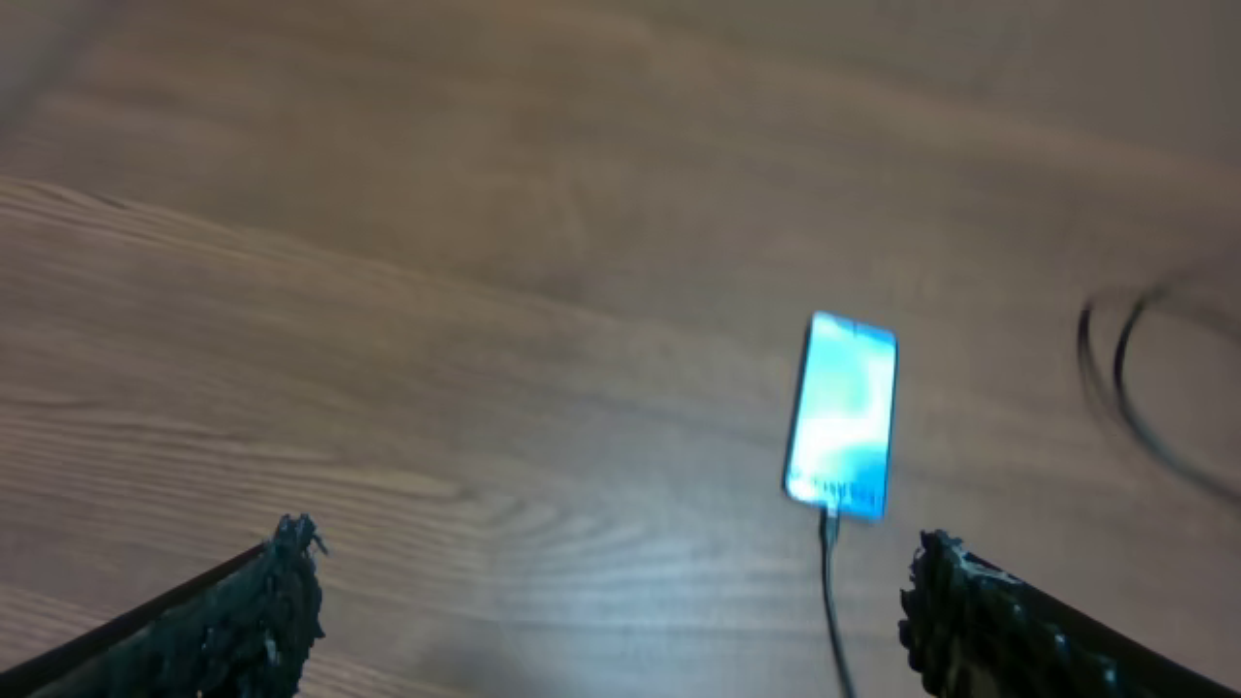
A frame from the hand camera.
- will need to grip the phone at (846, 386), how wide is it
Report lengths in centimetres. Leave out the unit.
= 7.9
